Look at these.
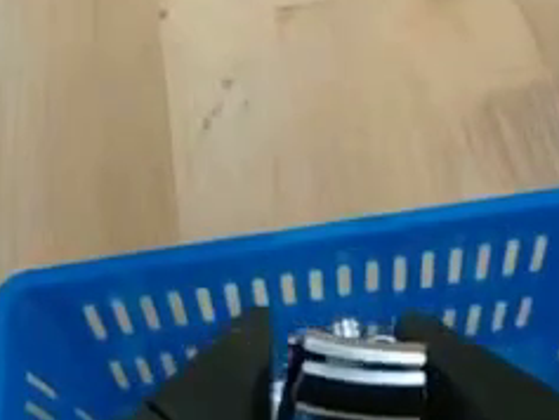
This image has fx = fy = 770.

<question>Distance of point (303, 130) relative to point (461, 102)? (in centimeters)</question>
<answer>Approximately 5.8 cm.</answer>
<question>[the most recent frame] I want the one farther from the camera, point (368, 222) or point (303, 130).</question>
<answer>Point (303, 130).</answer>
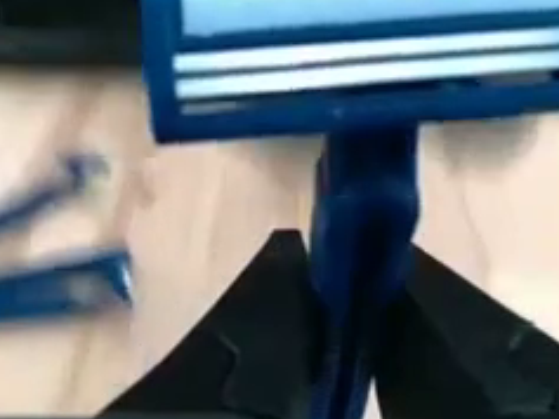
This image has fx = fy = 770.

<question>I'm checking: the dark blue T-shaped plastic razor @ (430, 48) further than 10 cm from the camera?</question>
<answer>No.</answer>
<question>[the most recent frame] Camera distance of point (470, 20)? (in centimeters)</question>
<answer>Approximately 6.0 cm.</answer>
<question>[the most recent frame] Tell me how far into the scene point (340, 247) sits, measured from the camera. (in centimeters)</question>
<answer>Approximately 7.6 cm.</answer>
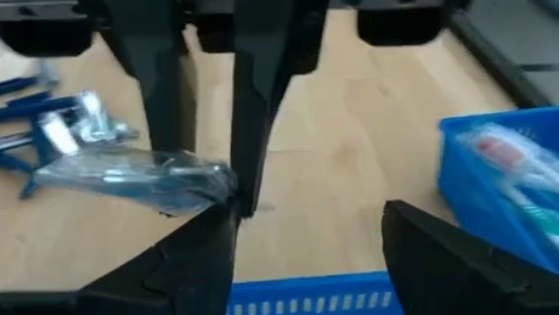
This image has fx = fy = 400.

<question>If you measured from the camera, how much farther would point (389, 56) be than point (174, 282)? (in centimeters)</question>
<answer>Approximately 39.5 cm.</answer>
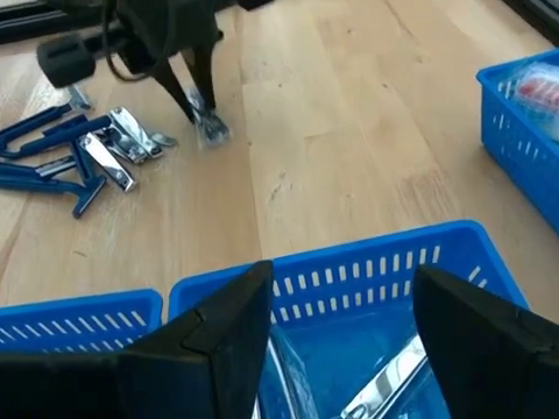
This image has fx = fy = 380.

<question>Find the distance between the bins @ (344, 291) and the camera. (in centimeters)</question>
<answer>Approximately 20.0 cm.</answer>
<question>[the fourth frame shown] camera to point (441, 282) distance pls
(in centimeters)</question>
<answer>Approximately 8.7 cm.</answer>
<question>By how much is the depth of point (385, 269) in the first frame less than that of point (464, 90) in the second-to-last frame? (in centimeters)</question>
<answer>22.4 cm.</answer>
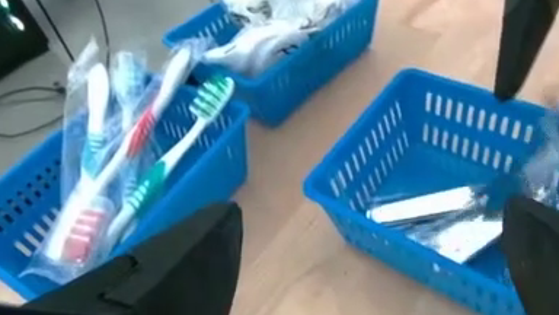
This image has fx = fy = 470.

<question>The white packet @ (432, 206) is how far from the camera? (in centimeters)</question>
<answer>Approximately 27.3 cm.</answer>
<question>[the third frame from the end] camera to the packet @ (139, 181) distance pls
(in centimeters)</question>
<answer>Approximately 10.3 cm.</answer>
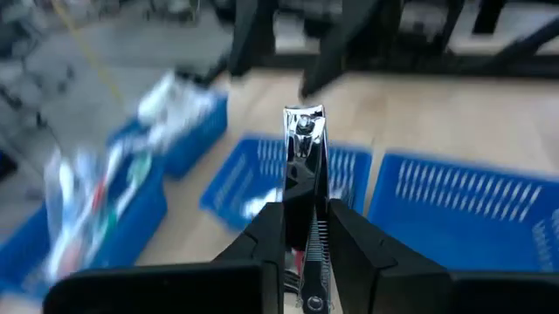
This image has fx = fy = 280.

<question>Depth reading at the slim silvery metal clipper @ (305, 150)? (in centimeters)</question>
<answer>Approximately 9.5 cm.</answer>
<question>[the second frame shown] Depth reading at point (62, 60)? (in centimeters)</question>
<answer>Approximately 56.5 cm.</answer>
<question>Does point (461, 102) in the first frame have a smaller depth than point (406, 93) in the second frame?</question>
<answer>No.</answer>
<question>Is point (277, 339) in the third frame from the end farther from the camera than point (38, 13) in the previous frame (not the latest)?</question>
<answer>No.</answer>
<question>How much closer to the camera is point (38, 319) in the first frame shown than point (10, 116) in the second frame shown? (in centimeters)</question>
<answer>31.8 cm.</answer>
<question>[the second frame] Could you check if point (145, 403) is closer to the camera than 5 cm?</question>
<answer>No.</answer>
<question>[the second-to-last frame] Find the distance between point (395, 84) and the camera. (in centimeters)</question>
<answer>Approximately 28.0 cm.</answer>
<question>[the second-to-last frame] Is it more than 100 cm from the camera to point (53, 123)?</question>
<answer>Yes.</answer>
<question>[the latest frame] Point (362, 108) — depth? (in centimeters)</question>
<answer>Approximately 45.0 cm.</answer>
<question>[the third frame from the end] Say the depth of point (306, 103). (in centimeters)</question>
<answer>Approximately 34.8 cm.</answer>
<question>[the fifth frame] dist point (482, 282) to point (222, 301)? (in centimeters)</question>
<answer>Approximately 13.8 cm.</answer>
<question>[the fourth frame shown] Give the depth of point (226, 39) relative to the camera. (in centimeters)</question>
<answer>Approximately 44.5 cm.</answer>
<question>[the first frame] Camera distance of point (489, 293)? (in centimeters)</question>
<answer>Approximately 20.0 cm.</answer>
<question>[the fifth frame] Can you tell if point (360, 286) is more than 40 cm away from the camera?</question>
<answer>No.</answer>
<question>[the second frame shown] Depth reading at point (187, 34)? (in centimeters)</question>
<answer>Approximately 5.8 cm.</answer>
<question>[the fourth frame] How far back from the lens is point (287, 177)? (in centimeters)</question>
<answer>Approximately 29.5 cm.</answer>
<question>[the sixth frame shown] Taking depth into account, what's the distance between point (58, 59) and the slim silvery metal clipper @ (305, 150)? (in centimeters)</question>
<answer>Approximately 455.7 cm.</answer>
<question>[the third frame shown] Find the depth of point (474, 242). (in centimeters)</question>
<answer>Approximately 7.8 cm.</answer>
